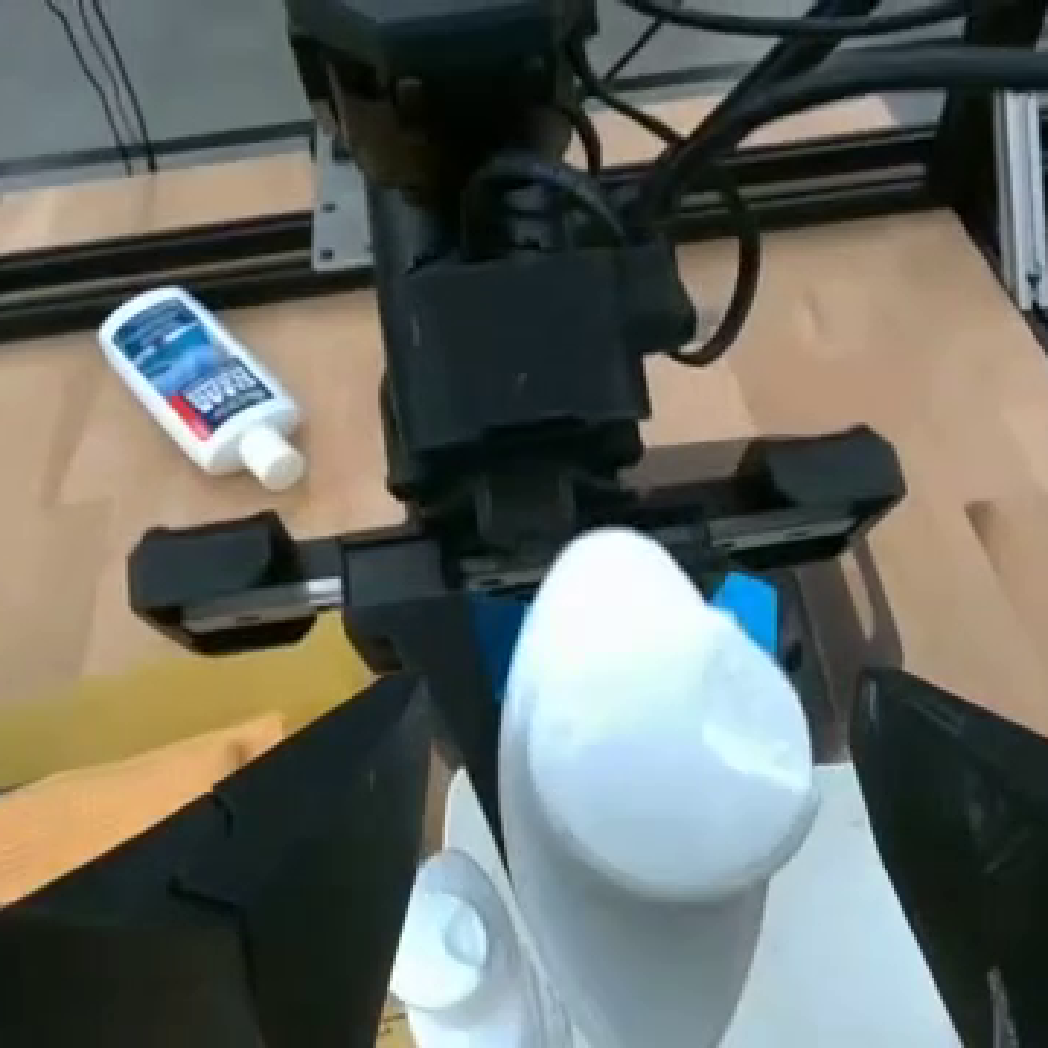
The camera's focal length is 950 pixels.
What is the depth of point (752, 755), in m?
0.081
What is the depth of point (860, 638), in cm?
41.3
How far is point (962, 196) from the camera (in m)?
0.631
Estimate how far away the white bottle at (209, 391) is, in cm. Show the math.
Real size ≈ 6.7 cm
Opposite edges: (167, 432), (249, 354)
Apparent size = √((249 - 167)² + (432 - 354)²) = 113 px
Depth = focal length · real size / apparent size = 950 · 6.7 / 113 = 56.3 cm
